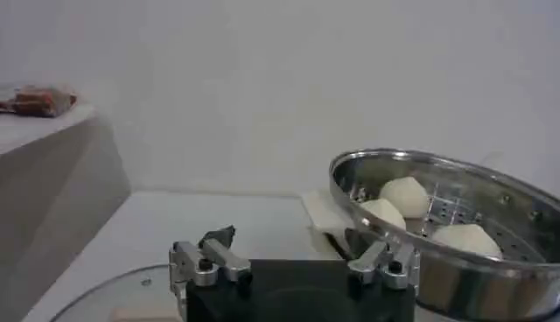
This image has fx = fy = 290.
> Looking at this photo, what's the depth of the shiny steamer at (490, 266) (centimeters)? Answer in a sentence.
From where the picture was taken, the shiny steamer at (490, 266) is about 24.5 centimeters away.
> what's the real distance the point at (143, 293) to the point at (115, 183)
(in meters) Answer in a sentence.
The direct distance between the point at (143, 293) and the point at (115, 183) works out to 0.409 meters.
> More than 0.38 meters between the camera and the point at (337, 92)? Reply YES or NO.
YES
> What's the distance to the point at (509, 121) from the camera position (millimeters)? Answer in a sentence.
The point at (509, 121) lies at roughly 702 millimeters from the camera.
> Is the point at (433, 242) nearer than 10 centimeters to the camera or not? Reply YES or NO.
NO
